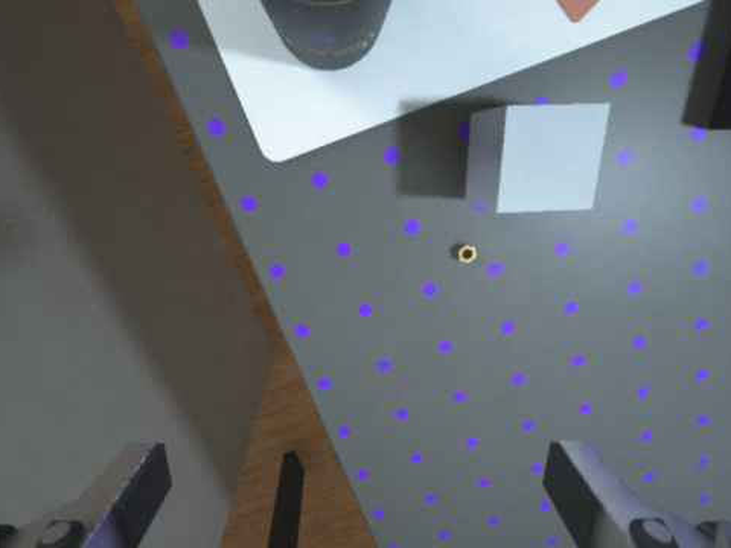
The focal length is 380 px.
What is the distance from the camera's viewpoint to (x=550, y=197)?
17.4 cm

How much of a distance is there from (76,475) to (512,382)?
513mm

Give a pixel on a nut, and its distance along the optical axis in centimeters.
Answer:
[471,254], 22.6 centimeters

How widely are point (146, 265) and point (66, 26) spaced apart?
476 millimetres

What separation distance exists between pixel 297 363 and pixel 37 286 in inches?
17.39

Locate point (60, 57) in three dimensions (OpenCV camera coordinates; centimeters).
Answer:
(-54.0, -38.5, 66.2)

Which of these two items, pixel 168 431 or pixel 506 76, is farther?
pixel 168 431

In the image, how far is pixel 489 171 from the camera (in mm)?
181

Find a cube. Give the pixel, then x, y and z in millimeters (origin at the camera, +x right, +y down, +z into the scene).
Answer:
(535, 157), at (75, -51, 168)

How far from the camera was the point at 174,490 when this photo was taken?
60.2 centimetres

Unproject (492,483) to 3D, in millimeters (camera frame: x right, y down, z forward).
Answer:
(97, 160, 291)

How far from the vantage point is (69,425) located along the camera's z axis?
46.0cm

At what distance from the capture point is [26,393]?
421 mm

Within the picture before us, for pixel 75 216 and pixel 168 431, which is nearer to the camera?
pixel 75 216

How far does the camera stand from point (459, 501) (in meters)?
0.294

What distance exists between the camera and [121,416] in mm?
544

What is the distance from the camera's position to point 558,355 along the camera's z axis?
0.257m

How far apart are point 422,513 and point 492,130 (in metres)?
0.281
